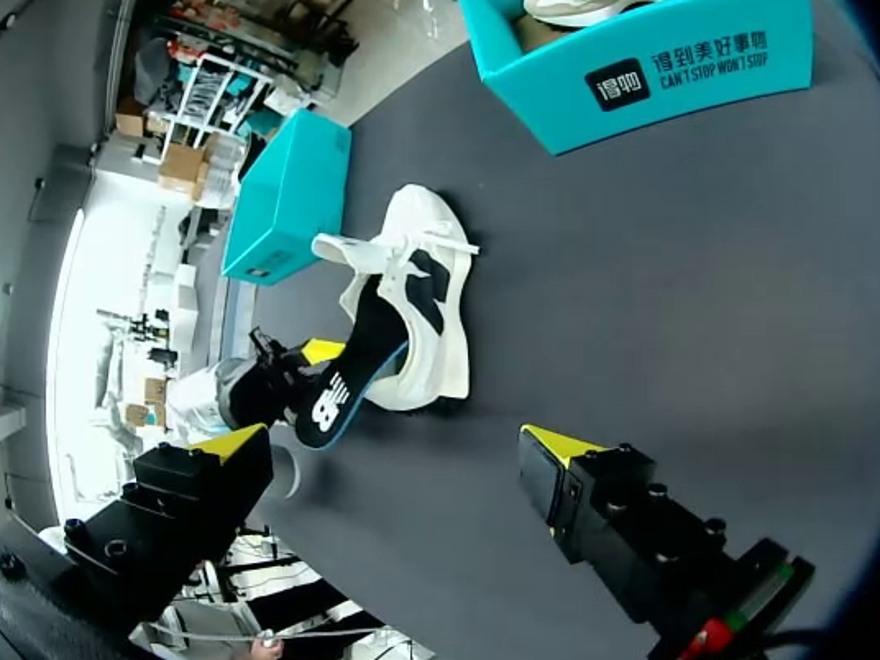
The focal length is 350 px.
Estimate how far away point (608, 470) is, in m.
0.061
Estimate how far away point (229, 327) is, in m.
1.259
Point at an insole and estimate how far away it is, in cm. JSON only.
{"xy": [378, 340], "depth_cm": 34.7}
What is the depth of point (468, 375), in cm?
38.0
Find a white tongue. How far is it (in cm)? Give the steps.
Pixel: (366, 255)
Opposite edges: (313, 247), (389, 262)
Apparent size = √((389 − 313)² + (262 − 247)²) = 77 px
Actual size ≈ 8.1 cm
Distance = focal length × actual size / apparent size = 350 × 8.1 / 77 = 36.8 cm
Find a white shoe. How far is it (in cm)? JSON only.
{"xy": [422, 253], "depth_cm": 38.6}
